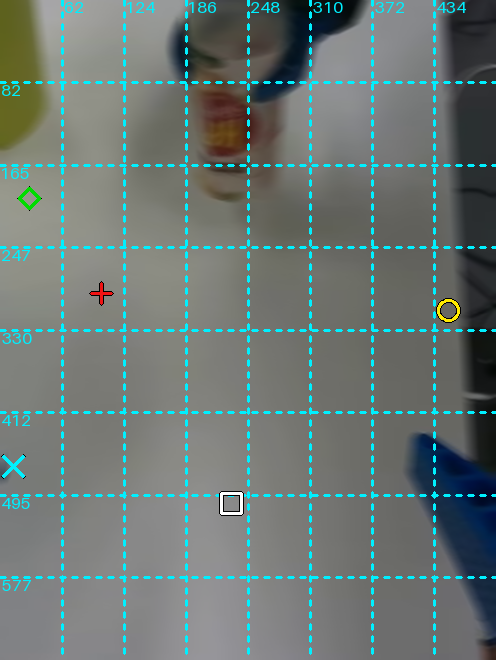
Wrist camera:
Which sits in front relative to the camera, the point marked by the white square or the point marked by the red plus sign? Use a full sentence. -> Checking the point marked by the white square against the point marked by the red plus sign, the one with less depth is the point marked by the white square.
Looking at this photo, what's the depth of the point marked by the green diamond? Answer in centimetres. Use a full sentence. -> The point marked by the green diamond has a depth from the camera of 48.6 cm.
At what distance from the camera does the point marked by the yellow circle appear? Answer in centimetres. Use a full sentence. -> The photo places the point marked by the yellow circle at a depth of 46.3 cm.
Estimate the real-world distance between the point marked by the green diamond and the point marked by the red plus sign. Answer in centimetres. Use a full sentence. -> As the crow flies, the point marked by the green diamond to the point marked by the red plus sign is 12.6 cm.
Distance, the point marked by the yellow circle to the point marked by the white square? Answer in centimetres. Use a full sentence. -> The distance from the point marked by the yellow circle to the point marked by the white square is 23.2 cm.
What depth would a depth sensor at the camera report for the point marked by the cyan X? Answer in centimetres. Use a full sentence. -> Relative to the camera, the point marked by the cyan X sits at a depth of 38.4 cm.
